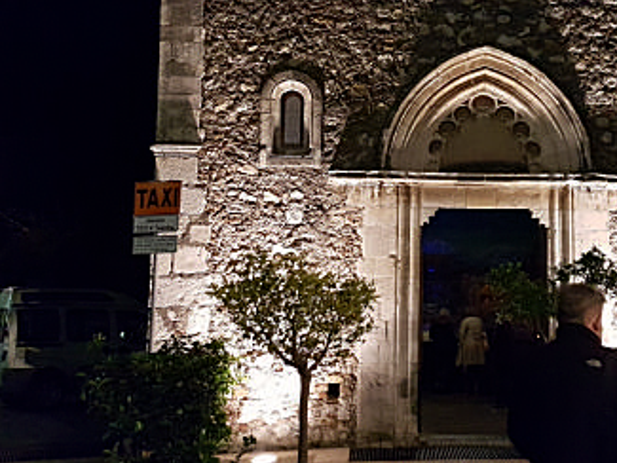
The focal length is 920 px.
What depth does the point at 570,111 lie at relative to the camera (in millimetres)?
10053

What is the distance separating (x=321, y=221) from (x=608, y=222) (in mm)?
3216

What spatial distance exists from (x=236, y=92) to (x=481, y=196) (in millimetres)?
3015

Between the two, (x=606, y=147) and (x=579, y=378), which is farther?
(x=606, y=147)

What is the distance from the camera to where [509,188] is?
1036 centimetres

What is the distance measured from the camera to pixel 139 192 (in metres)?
8.28

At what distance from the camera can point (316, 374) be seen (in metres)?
10.2

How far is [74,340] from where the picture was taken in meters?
15.9

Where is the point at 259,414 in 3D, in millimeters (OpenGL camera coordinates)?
(-507, -1928, -10034)

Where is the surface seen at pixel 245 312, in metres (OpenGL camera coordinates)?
(-0.48, -0.62, -7.30)

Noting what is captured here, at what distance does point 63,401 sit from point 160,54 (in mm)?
7228

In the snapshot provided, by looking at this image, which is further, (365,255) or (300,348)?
(365,255)

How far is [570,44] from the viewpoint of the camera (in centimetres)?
1027

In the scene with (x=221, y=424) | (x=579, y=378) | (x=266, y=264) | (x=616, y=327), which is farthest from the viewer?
(x=616, y=327)

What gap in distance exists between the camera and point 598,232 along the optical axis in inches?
397

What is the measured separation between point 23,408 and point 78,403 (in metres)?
0.87

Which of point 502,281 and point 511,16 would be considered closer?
point 502,281

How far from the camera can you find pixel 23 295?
51.7ft

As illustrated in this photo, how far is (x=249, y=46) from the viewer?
34.0 feet

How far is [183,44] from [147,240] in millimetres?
3150

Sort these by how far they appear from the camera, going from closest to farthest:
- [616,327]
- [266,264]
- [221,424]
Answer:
[221,424]
[266,264]
[616,327]

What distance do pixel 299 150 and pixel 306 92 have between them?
2.20ft

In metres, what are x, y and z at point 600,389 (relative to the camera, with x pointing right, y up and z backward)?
(1.28, -0.69, -3.99)
